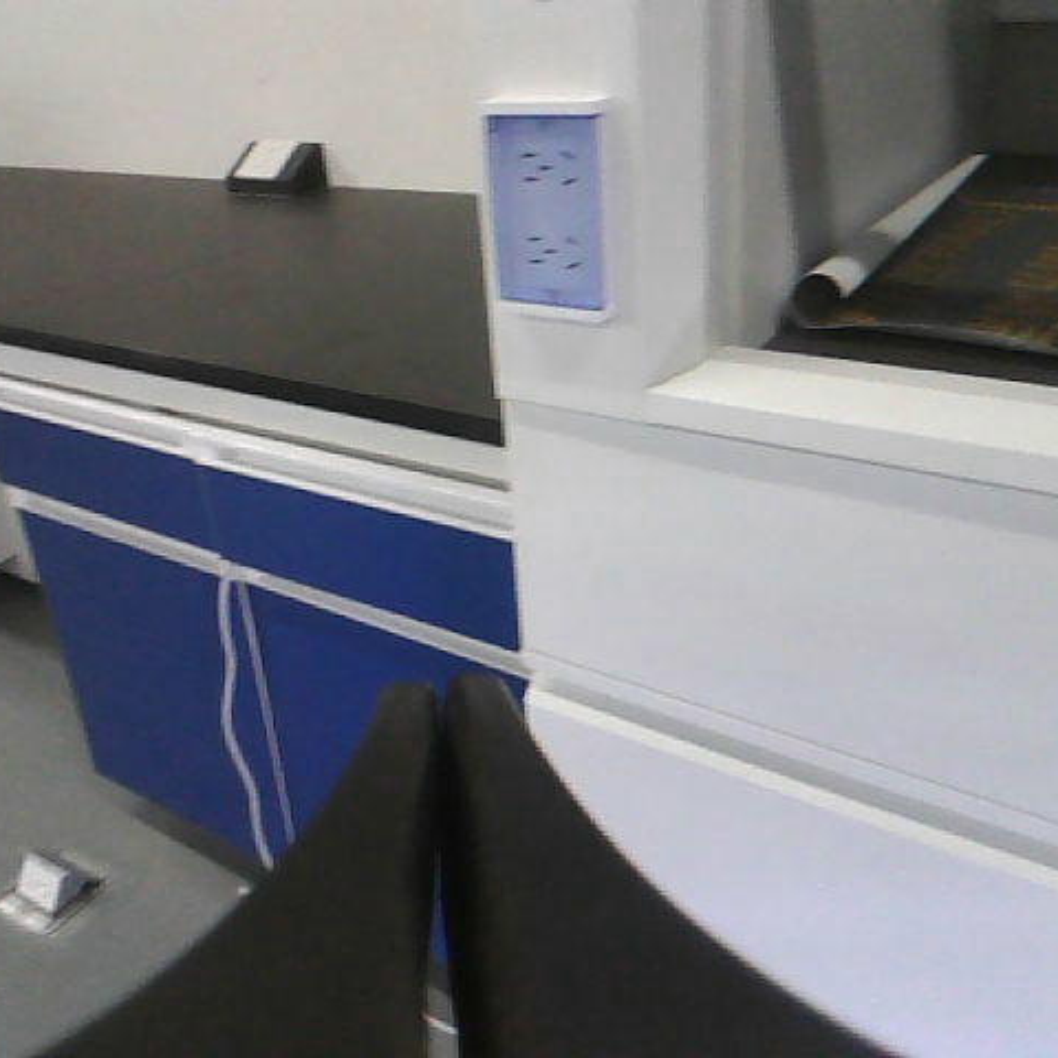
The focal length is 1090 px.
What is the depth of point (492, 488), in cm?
87.4
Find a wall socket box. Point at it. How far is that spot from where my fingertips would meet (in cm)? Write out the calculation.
Where the fingertips would meet: at (441, 752), depth ≈ 12.0 cm
Wall socket box: at (545, 144), depth ≈ 55.8 cm
Ahead = object depth - fingertip depth = 55.8 - 12.0 = 43.8 cm
Right of the fingertips ≈ 5.4 cm
Down from the fingertips ≈ -20.2 cm
Straight-line distance = √(ahead² + right² + down²) = √(43.8² + 5.4² + (-20.2)²) = 48.5 cm
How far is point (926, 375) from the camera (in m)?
0.557
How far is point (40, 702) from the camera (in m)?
1.843
